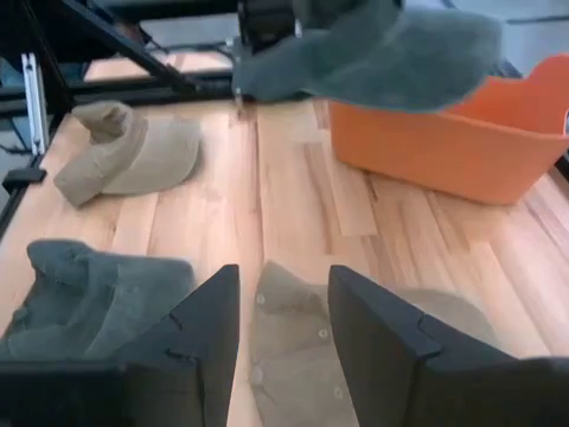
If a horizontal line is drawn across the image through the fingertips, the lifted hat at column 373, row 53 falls above it.
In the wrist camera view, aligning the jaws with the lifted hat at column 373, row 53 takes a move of 84 millimeters to the right and 69 millimeters up.
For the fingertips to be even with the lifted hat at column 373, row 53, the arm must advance 229 millimeters.
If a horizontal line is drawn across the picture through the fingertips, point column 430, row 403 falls below it.
